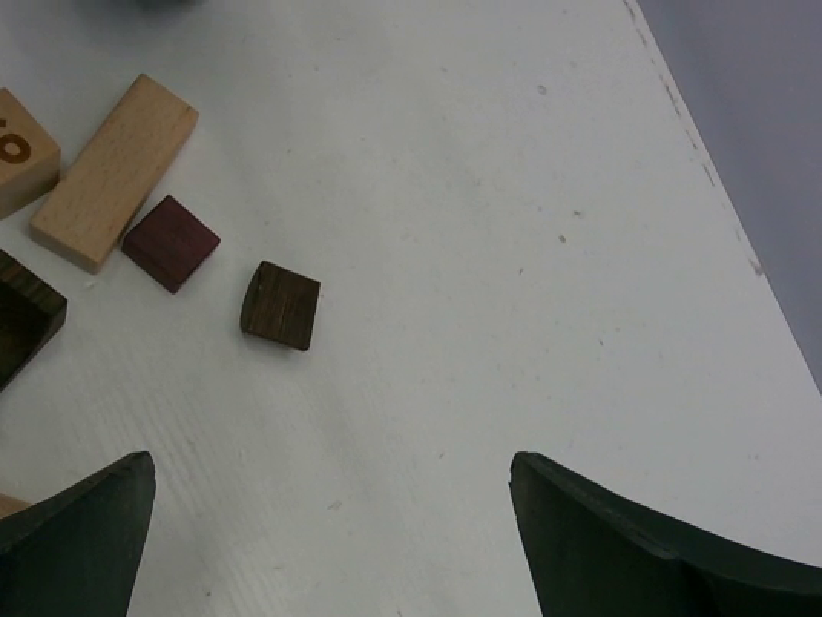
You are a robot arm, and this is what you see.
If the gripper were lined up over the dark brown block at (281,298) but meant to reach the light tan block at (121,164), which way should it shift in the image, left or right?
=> left
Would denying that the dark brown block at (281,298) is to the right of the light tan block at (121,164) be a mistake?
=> yes
